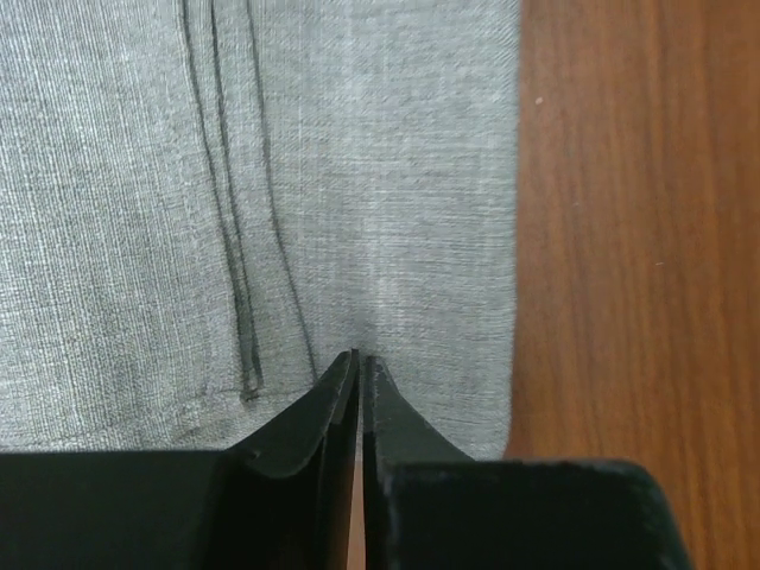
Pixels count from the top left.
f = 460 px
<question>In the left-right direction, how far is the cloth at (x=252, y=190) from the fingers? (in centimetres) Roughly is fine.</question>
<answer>3 cm to the left</answer>
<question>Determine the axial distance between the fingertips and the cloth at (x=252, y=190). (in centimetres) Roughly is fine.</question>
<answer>4 cm</answer>
